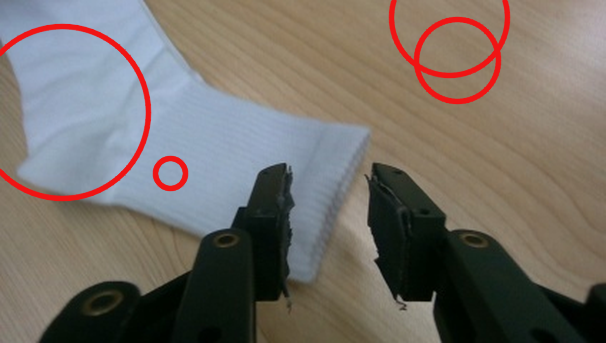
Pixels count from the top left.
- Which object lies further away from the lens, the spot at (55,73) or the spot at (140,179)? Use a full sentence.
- Between the spot at (55,73) and the spot at (140,179), the object deeper in the scene is the spot at (55,73).
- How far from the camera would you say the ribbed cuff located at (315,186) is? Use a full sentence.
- The ribbed cuff located at (315,186) lies at roughly 139 millimetres from the camera.
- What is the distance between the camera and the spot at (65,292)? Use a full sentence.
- From the lens, the spot at (65,292) is about 138 millimetres away.
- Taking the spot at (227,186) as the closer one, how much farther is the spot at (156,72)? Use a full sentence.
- The spot at (156,72) is farther from the camera than the spot at (227,186) by 35 millimetres.
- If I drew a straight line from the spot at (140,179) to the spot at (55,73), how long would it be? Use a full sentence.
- The segment joining the spot at (140,179) and the spot at (55,73) has a length of 103 millimetres.
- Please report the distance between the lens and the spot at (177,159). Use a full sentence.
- The spot at (177,159) has a depth from the camera of 161 millimetres.
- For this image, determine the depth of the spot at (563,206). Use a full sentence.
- Judging by eye, the spot at (563,206) is 142 millimetres from the camera.
